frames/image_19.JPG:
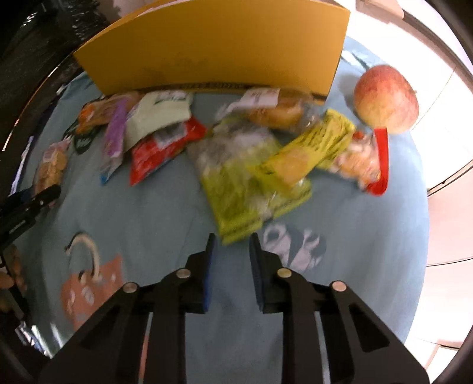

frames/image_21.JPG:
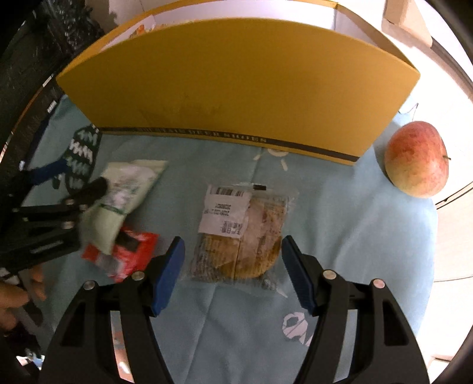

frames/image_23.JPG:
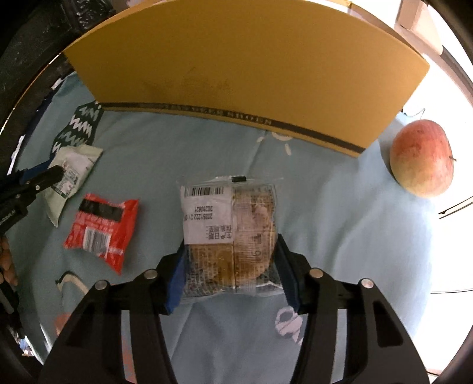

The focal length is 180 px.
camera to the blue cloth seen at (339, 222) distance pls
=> About 12.5 cm
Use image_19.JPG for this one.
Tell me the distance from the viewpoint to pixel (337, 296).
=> About 5.9 cm
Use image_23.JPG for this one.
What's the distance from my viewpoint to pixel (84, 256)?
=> About 12.4 cm
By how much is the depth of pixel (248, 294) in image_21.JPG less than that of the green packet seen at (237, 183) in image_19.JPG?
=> 3.6 cm
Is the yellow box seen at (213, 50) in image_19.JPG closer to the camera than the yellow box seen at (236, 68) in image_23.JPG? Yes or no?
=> No
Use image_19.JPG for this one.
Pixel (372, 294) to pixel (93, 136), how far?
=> About 45.1 cm
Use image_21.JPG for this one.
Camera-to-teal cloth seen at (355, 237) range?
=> About 12.9 cm
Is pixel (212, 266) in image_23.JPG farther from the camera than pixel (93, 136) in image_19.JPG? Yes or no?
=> No
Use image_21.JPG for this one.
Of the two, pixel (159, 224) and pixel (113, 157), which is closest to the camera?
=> Pixel (159, 224)
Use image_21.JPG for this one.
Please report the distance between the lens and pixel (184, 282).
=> About 13.1 cm
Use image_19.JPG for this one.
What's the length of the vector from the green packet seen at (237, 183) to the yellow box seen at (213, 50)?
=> About 12.5 cm
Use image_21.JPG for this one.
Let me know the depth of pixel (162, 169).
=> About 16.9 cm
